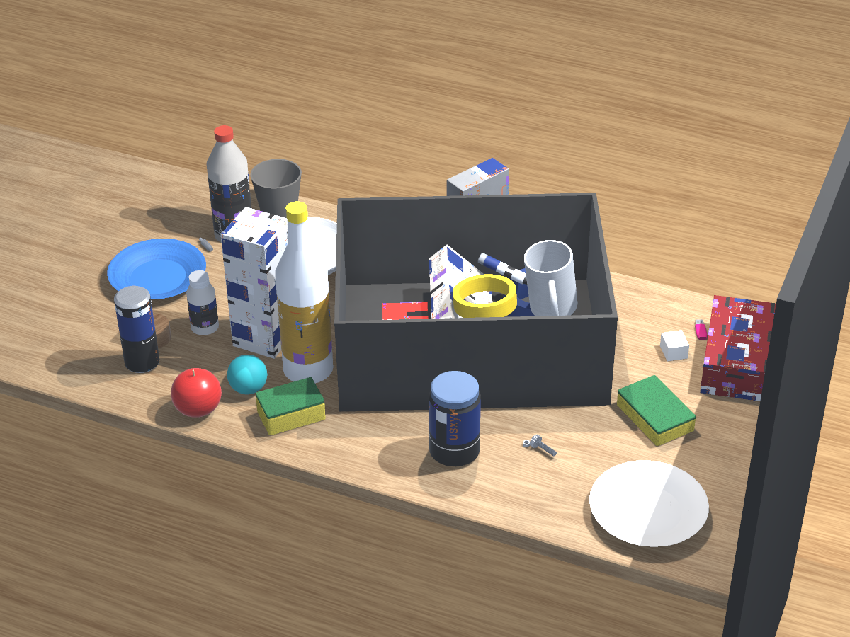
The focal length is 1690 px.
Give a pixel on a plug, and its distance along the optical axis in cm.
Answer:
(700, 330), 261.1 cm

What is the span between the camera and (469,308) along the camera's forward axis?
2474mm

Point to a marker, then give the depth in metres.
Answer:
[502,268], 2.632 metres

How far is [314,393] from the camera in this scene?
2.460 metres

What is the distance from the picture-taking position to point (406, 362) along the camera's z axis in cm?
243.0

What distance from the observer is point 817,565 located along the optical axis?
10.193ft

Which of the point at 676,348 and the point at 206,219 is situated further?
the point at 206,219

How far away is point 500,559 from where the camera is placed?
10.256 feet

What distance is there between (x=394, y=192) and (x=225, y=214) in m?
1.285

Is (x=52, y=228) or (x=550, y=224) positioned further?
(x=52, y=228)

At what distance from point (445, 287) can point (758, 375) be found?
48.3cm

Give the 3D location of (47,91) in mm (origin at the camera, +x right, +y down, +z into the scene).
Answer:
(-976, -587, 4368)

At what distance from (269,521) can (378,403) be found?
802 millimetres

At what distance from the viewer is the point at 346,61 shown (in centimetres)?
446.6

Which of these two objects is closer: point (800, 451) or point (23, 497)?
point (800, 451)

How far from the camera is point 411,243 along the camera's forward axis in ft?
8.727

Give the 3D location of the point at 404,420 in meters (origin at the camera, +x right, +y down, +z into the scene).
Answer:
(-0.031, 0.149, 2.474)

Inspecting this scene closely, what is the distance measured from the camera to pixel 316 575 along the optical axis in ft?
10.170

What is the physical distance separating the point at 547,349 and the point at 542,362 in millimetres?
24
